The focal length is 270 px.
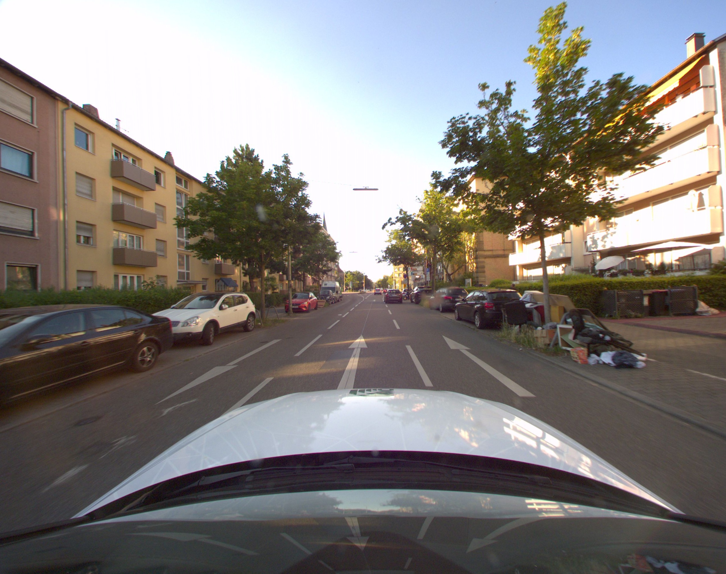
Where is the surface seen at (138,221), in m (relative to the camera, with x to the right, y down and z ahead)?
(-15.41, -4.22, 18.26)

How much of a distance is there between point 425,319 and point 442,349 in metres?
6.83

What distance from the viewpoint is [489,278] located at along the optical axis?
34766 millimetres

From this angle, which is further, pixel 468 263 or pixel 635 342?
pixel 468 263

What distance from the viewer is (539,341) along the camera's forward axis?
6.81 m

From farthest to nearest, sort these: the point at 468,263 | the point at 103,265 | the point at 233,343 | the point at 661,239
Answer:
the point at 468,263, the point at 103,265, the point at 661,239, the point at 233,343

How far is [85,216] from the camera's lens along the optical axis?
15827 mm

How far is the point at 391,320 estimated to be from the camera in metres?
13.0

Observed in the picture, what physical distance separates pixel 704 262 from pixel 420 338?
14.8m

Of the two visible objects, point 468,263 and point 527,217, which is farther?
point 468,263

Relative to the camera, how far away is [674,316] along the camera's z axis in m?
10.5

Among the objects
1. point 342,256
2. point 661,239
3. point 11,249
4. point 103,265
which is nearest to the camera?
point 11,249

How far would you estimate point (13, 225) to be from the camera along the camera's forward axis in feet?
41.9

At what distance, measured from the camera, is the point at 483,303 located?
966 cm

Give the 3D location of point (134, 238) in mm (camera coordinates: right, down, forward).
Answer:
(-16372, -3251, 19050)

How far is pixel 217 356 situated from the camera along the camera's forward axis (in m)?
7.02

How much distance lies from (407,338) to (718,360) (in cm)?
631

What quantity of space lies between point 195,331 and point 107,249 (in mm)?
14957

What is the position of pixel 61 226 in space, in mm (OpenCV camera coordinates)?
(-16407, -3091, 14551)

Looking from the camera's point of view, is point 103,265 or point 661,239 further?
point 103,265

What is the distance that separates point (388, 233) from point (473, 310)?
28974 mm

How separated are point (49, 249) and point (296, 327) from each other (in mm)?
13995

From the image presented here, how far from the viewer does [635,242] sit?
15384mm
